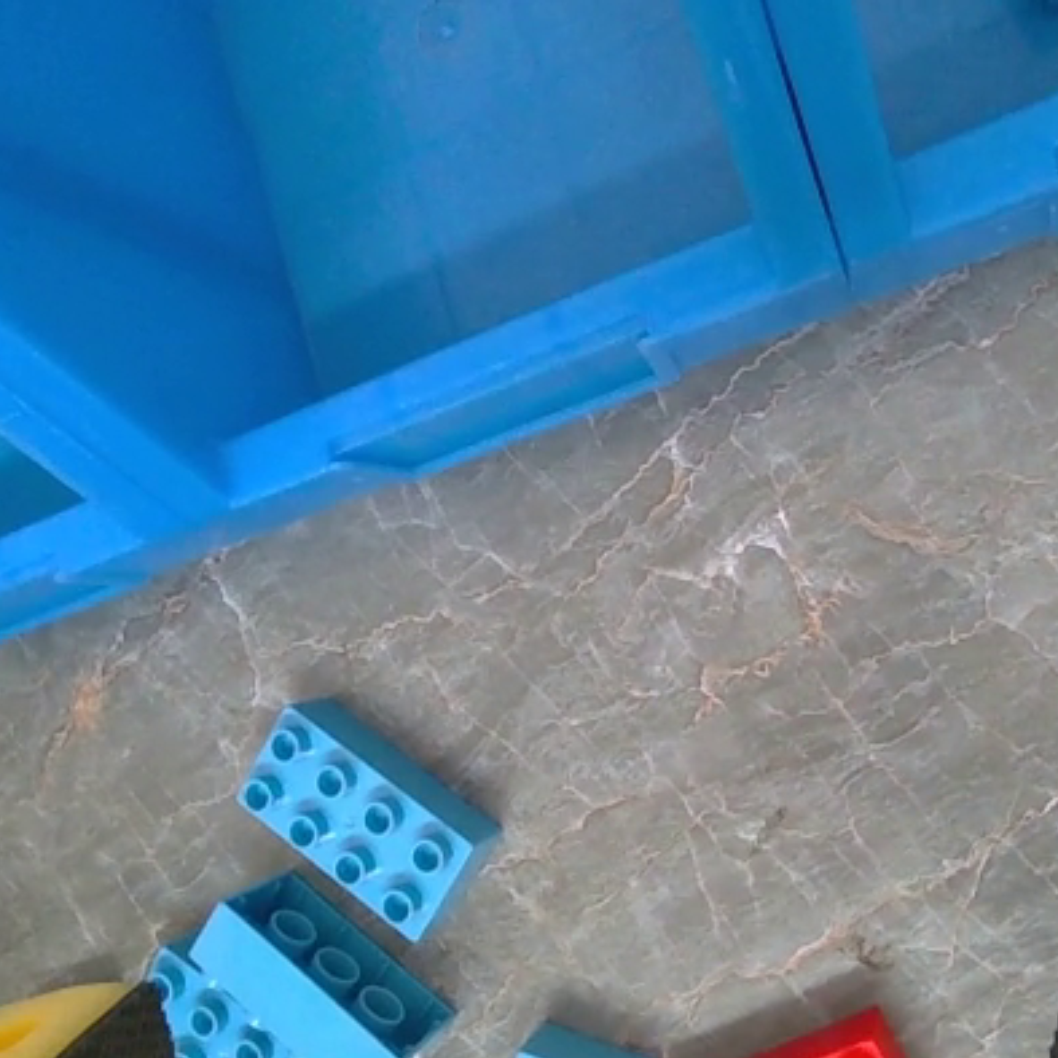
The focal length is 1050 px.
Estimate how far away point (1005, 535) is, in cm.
23.9
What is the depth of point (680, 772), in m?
0.264
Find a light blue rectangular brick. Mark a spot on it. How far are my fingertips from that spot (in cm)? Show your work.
Where the fingertips would meet: pixel (608, 1030), depth ≈ 9.3 cm
Light blue rectangular brick: pixel (275, 946), depth ≈ 26.7 cm
Ahead = object depth − fingertip depth = 26.7 − 9.3 = 17.4 cm
Right of the fingertips ≈ -8.5 cm
Down from the fingertips ≈ 4.4 cm
Total distance = √(ahead² + right² + down²) = √(17.4² + (-8.5)² + 4.4²) = 19.9 cm
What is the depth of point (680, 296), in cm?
20.3
